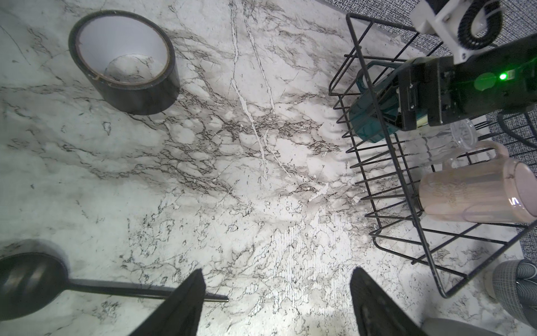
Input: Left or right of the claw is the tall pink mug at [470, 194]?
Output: Should be right.
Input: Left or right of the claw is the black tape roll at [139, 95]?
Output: Should be left.
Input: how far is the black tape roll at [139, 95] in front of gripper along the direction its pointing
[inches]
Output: I'd say 6.3 in.
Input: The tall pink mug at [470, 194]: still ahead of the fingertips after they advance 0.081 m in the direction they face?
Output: Yes.
